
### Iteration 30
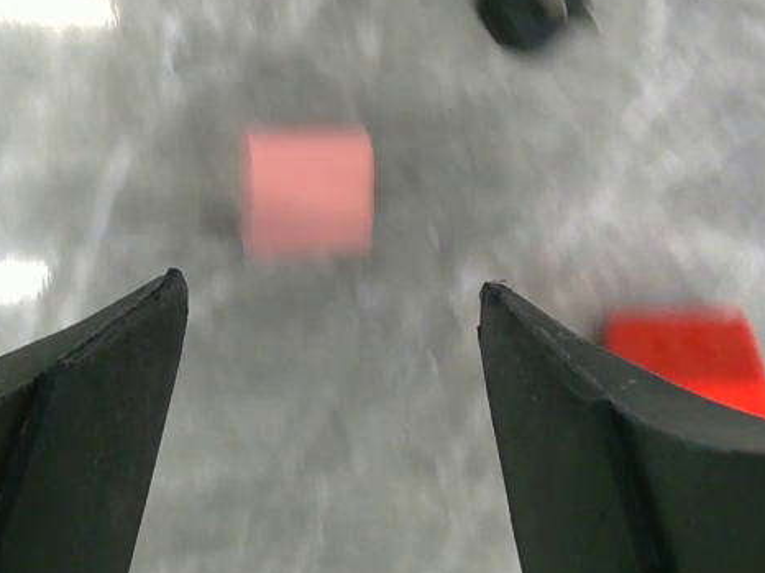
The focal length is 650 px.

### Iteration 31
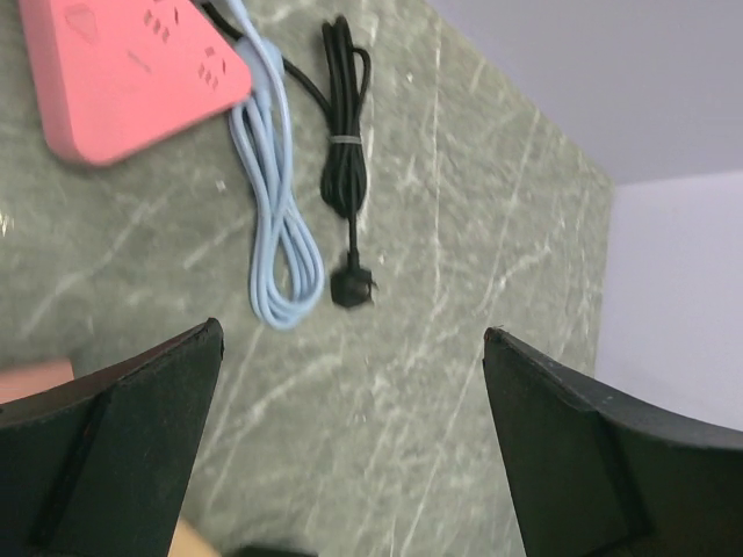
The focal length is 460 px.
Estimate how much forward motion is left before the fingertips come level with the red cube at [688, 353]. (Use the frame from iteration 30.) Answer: 0.045 m
